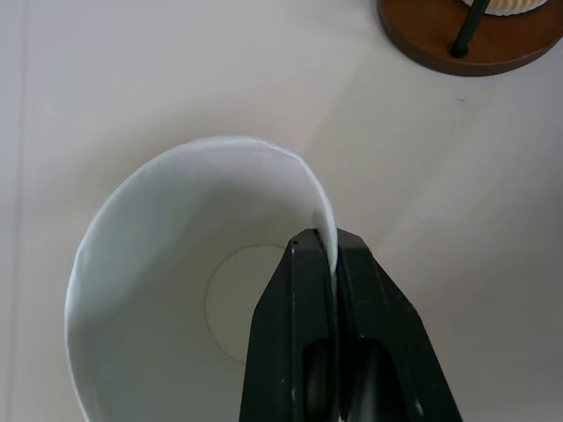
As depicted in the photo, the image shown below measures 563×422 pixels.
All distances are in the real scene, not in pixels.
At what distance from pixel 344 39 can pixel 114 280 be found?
0.612ft

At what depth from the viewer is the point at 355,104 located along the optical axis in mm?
197

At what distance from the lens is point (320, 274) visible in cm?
6.8

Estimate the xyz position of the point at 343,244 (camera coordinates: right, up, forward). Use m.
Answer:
(0.013, -0.007, 0.074)

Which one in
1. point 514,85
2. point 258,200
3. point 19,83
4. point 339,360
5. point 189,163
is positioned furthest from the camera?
point 19,83

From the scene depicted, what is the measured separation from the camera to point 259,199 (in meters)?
0.11

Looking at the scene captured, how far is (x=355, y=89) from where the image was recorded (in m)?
0.20

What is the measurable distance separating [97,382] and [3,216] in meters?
0.20

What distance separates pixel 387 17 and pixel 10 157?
25.2 centimetres

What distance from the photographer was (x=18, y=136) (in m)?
0.23

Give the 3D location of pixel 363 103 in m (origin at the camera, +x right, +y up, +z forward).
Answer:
(0.047, 0.062, 0.197)

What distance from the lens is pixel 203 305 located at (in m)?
0.14

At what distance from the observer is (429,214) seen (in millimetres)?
180

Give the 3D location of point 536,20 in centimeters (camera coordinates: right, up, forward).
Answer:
(13.6, 10.3, 18.3)

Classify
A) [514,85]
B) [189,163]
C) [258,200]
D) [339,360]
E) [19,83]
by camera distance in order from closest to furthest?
[339,360]
[189,163]
[258,200]
[514,85]
[19,83]

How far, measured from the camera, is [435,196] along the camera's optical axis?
18.1 centimetres

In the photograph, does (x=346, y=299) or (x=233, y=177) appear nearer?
(x=346, y=299)

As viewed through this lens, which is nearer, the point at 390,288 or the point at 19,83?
the point at 390,288

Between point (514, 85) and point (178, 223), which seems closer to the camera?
point (178, 223)

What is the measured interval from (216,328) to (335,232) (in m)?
0.08

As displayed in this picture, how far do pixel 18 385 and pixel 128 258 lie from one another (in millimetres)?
176

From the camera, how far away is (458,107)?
18.9cm

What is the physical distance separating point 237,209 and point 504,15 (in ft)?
0.61
